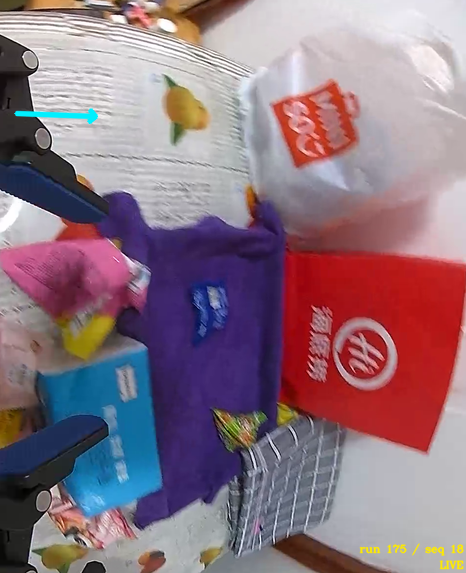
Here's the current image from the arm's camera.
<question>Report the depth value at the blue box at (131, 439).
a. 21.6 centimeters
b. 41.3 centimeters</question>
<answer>a</answer>
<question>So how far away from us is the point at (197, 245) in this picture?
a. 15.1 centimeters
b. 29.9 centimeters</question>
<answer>b</answer>
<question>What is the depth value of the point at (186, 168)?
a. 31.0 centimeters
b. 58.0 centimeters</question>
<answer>a</answer>
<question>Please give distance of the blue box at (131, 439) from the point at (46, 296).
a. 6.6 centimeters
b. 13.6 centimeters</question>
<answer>b</answer>
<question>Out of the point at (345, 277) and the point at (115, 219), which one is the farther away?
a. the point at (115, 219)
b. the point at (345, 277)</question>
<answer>b</answer>
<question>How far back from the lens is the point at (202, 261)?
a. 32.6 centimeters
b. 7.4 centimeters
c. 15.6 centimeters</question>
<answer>a</answer>
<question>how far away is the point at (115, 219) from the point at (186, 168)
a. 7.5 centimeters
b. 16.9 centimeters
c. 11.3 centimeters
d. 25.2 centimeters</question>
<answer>c</answer>
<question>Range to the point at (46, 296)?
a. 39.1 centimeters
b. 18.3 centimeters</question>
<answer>b</answer>
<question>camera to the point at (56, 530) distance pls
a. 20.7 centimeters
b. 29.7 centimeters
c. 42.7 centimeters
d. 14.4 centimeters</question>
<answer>a</answer>
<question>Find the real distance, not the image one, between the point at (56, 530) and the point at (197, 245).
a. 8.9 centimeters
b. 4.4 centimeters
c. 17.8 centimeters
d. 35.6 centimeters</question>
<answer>d</answer>
